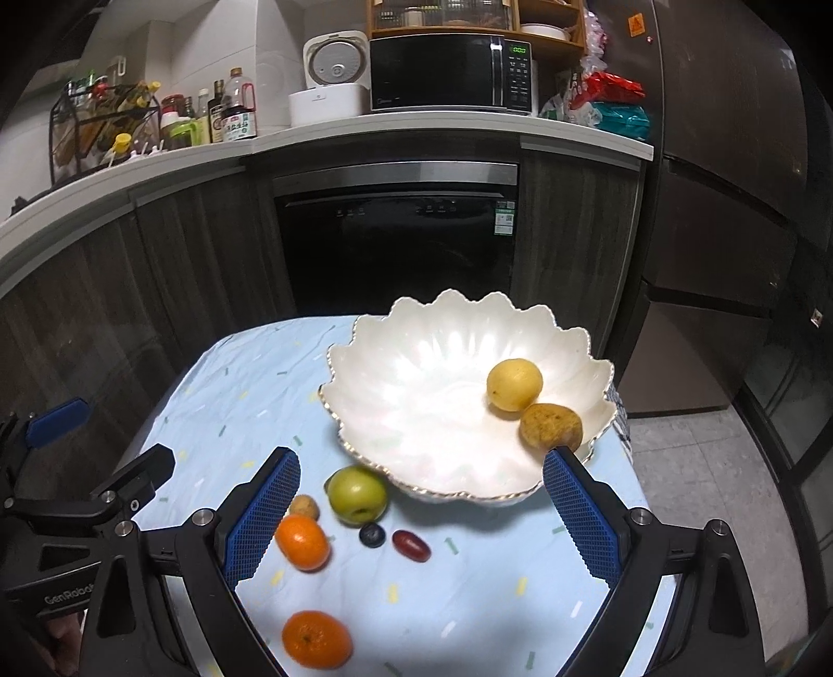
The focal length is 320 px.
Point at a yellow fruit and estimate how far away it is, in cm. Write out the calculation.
Location: (513, 381)
Edge pixels: (514, 358), (514, 411)
Apparent size = 411 - 358 = 53 px
Real size ~ 5.2 cm
Depth = focal length * real size / apparent size = 320 * 5.2 / 53 = 31.4 cm
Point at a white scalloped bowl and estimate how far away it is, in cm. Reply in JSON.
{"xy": [406, 391], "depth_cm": 36.0}
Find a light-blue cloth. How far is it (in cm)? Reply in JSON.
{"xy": [504, 598], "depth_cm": 18.3}
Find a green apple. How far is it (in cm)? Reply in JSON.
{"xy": [357, 492], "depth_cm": 22.5}
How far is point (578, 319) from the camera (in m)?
0.837
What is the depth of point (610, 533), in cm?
6.1
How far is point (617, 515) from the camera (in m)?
0.066
